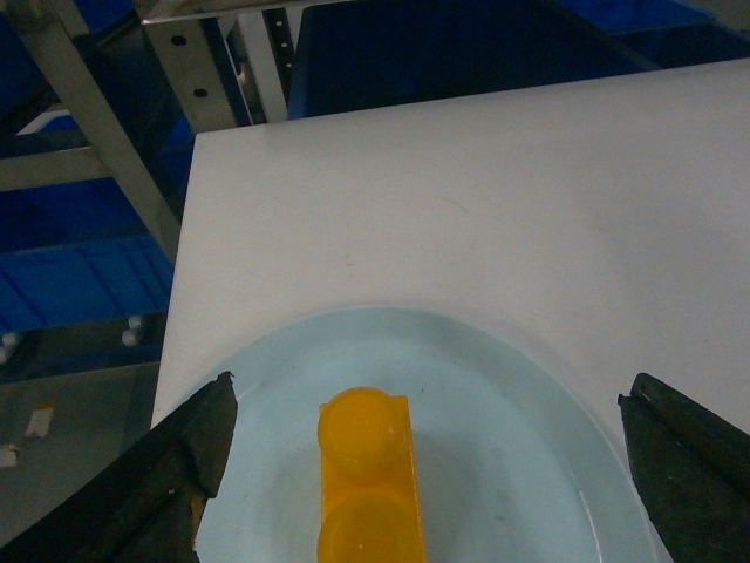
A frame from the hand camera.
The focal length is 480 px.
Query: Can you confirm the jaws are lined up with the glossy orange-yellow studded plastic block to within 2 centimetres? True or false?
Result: false
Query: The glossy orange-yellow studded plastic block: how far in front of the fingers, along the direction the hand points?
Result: around 1.5 centimetres
